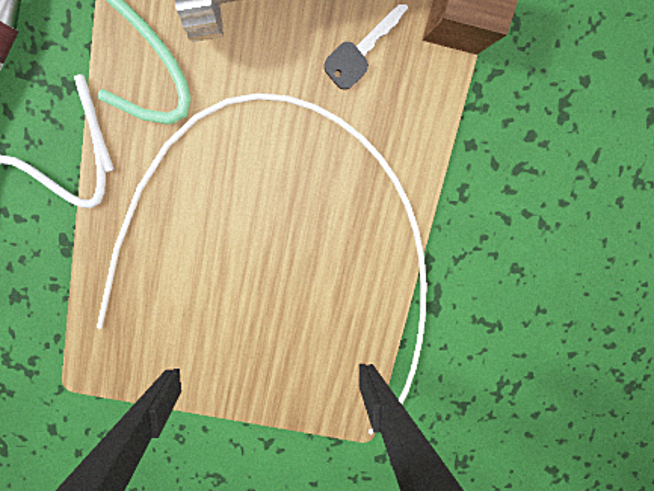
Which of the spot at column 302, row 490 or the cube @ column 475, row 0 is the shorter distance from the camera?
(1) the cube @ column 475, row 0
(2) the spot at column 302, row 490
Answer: 1
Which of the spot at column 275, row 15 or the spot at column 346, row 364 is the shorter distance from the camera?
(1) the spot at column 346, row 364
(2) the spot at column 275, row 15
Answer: 2
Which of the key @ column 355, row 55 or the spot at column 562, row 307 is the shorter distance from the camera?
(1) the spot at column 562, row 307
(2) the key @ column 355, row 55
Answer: 2
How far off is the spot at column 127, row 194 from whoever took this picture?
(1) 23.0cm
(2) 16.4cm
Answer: 1
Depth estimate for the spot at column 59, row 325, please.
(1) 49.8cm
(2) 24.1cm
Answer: 2
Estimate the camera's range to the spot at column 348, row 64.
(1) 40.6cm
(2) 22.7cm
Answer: 2
